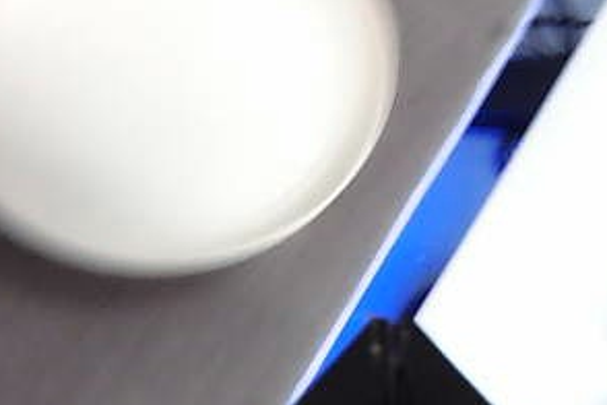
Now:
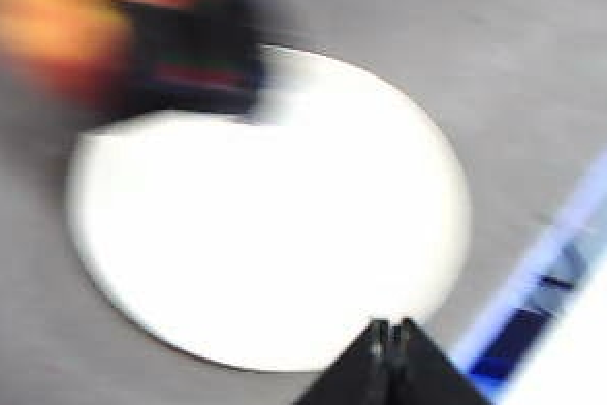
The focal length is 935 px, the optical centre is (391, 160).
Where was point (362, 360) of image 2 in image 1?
on the gripper
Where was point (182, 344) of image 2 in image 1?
[84, 255]
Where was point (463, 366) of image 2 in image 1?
[412, 225]
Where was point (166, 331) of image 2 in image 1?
[63, 244]
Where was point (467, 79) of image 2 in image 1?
out of view
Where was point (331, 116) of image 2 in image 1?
out of view
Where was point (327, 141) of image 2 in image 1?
out of view
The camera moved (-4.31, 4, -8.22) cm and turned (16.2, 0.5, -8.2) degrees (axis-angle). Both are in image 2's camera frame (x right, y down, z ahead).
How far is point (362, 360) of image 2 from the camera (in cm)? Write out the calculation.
Same point in image 1: it moves with the camera, so can't triangulate
Depth: about 11.5 cm
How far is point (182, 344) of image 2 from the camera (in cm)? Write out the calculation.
Same point in image 1: (84, 255)
Lens distortion: small
Corrected for the turn = (84, 255) rotated by (-16.2, -0.5, 8.2) degrees = (23, 487)
Disparity in x = 23 - 182 = -159 px
Pixels from centre = 23 - 391 = -368 px
Depth = (focal length * move right - pixels from centre * move ahead) / disparity = (935 * (-4.31) - (-368) * (-8.22)) / (-159) = (-4029.85 - 3024.96) / (-159) = -7054.81 / (-159) = 44.4 cm
